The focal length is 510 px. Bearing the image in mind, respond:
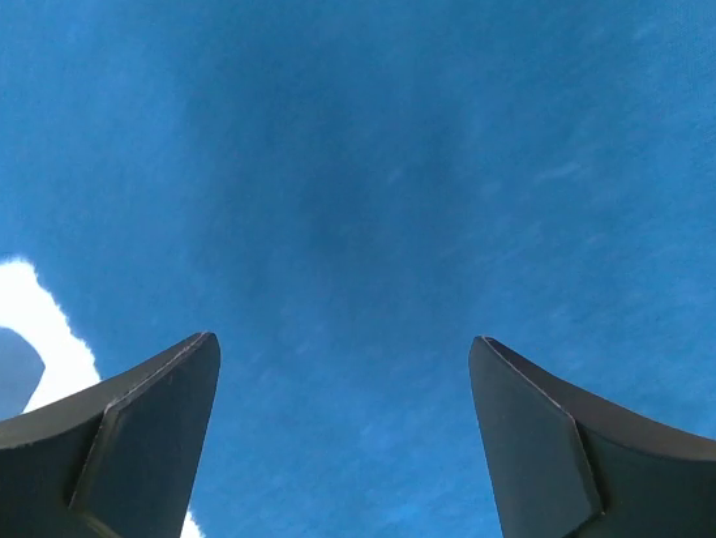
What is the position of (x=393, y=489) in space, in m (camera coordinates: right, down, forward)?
(0.015, 0.093, 0.212)

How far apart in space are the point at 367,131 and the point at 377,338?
0.08 m

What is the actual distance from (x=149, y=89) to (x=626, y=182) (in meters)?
0.17

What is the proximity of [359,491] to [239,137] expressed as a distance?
0.15 m

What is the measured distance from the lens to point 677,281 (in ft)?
0.57

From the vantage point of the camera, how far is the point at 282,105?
176 millimetres

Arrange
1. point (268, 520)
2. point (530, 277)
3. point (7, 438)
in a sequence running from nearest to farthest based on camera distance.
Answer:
point (7, 438) < point (530, 277) < point (268, 520)

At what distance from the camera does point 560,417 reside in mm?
88

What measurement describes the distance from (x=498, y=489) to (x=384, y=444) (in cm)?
8.9

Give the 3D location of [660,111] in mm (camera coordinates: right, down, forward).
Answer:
(94, -49, 161)

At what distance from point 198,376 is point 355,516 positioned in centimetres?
12.5

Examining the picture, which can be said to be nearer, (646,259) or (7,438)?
(7,438)

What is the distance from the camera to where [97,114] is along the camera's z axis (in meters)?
0.19

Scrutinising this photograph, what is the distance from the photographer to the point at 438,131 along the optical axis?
17.1 cm

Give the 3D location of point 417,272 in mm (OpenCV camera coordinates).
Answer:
(22, 1, 185)

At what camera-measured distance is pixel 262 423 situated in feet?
0.70

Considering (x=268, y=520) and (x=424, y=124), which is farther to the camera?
(x=268, y=520)

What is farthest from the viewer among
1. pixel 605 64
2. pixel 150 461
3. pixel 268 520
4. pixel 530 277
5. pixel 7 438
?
pixel 268 520

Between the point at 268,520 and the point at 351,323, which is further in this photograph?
the point at 268,520

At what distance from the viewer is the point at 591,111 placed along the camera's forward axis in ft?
0.54

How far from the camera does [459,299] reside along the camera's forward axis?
0.19 metres

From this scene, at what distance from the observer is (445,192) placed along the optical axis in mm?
176

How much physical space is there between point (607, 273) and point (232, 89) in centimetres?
14.4
